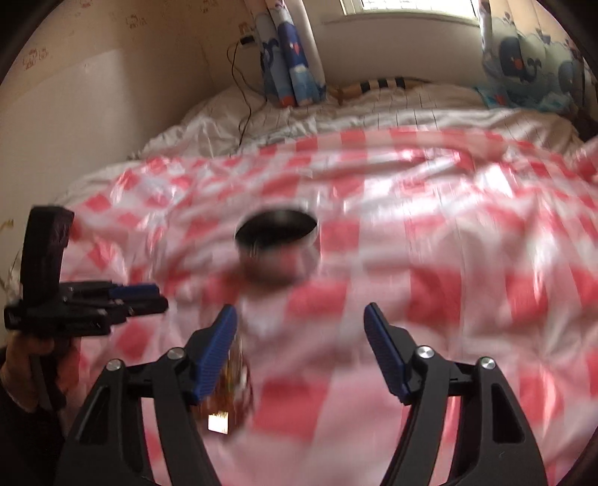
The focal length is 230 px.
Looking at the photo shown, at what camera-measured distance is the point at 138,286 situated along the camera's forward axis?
0.658ft

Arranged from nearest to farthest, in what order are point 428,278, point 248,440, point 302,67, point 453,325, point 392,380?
point 392,380 → point 248,440 → point 453,325 → point 428,278 → point 302,67

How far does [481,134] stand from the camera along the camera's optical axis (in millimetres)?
325

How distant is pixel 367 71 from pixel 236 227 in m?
0.90

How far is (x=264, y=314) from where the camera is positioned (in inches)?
8.35

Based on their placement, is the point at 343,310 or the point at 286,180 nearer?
the point at 343,310

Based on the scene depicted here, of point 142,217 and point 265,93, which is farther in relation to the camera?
point 265,93

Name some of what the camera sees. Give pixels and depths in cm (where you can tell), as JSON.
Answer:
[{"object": "jewelry", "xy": [232, 389], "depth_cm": 16.9}, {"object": "tin", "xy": [279, 243]}]

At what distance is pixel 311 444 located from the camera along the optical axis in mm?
115

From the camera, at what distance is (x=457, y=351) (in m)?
0.14

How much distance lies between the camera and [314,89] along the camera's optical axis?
725 mm

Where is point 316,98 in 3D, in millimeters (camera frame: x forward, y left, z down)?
(744, -63, -588)

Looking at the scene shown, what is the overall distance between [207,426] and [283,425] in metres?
0.07

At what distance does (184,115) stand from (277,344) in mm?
1086

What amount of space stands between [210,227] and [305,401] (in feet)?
0.97

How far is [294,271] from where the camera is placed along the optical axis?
0.24 m

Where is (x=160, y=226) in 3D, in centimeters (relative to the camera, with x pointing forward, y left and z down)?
(40.3, 28.3, -4.9)

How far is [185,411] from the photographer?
1.84 inches
